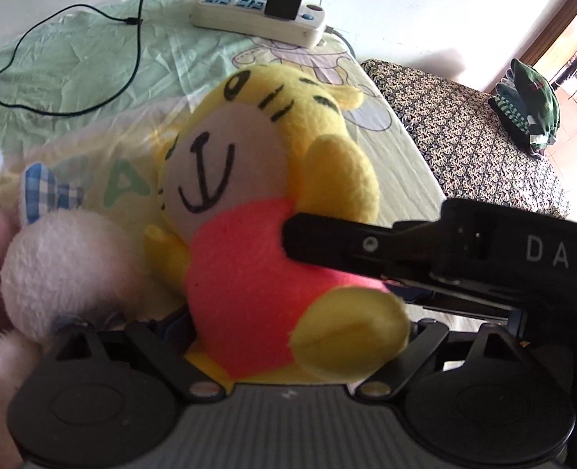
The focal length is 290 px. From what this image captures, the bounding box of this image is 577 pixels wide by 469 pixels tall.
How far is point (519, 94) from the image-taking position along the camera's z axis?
0.574 meters

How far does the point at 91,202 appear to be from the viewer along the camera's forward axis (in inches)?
6.51

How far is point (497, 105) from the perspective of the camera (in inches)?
25.51

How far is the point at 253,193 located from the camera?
0.113m

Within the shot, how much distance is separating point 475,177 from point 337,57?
0.376 m

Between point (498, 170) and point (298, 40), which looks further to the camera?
point (498, 170)

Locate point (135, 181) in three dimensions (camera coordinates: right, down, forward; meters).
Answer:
(-0.107, -0.037, 0.180)

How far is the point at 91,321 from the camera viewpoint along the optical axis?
9.4cm

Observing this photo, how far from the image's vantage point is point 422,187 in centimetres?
24.3

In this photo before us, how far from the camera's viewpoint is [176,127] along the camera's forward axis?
0.205 m

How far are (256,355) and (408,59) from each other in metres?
0.802

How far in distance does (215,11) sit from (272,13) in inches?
2.68

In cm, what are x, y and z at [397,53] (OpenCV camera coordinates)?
(27.4, -45.8, 59.3)

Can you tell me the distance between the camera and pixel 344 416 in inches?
2.01

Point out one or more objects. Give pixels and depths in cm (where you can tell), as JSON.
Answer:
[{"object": "loose black cable", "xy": [68, 111]}, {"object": "white power strip", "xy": [259, 21], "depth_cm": 26.4}, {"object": "yellow tiger plush", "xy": [251, 271], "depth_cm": 10.1}, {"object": "patterned cloth-covered table", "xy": [469, 138], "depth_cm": 53.9}]

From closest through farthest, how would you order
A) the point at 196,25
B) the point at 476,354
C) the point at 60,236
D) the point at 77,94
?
the point at 476,354
the point at 60,236
the point at 77,94
the point at 196,25

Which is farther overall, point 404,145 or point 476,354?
point 404,145

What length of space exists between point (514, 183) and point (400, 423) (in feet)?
2.388
